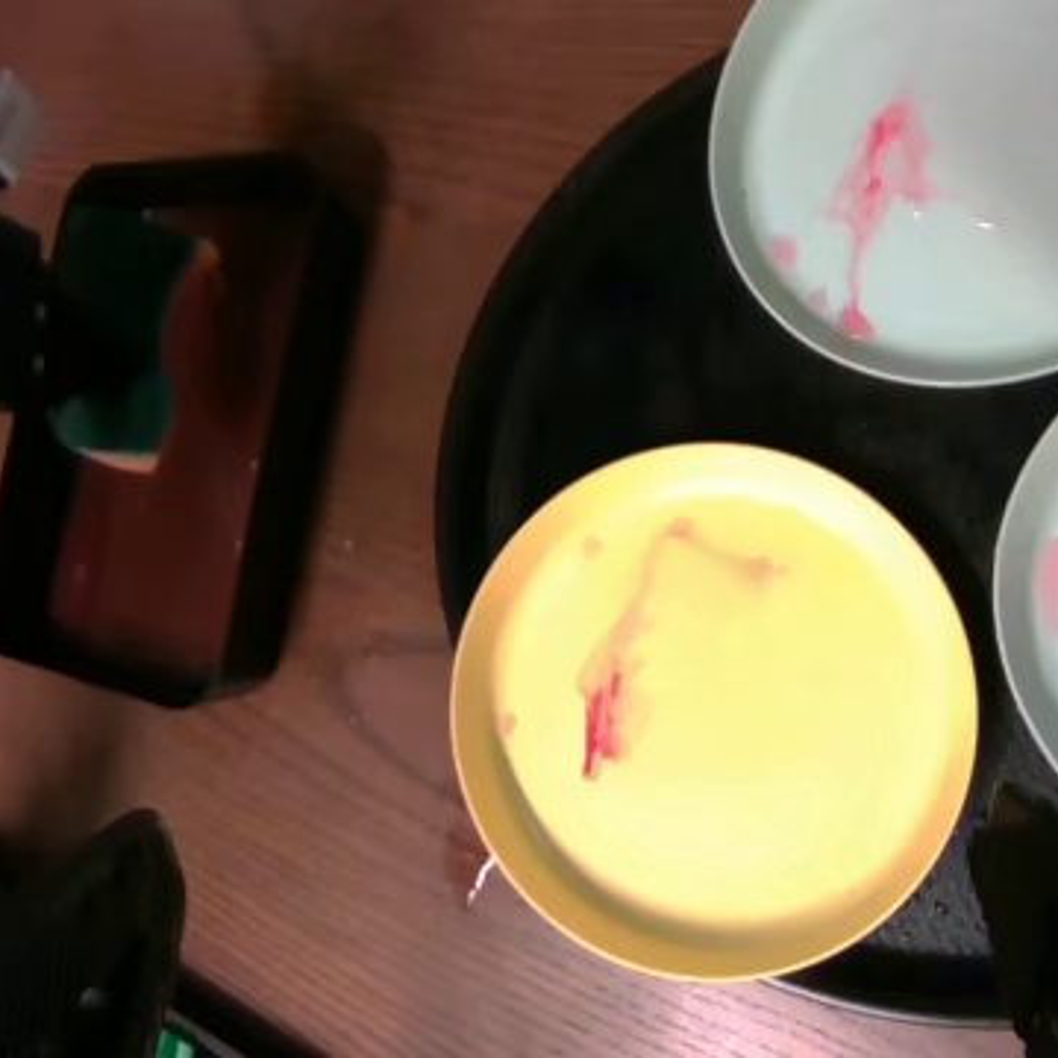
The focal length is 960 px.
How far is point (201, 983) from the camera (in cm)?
45.9
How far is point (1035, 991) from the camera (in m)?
0.086
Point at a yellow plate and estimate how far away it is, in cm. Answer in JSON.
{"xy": [715, 715], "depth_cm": 35.4}
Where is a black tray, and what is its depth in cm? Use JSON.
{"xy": [630, 357], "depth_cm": 39.8}
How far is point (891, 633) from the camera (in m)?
0.333
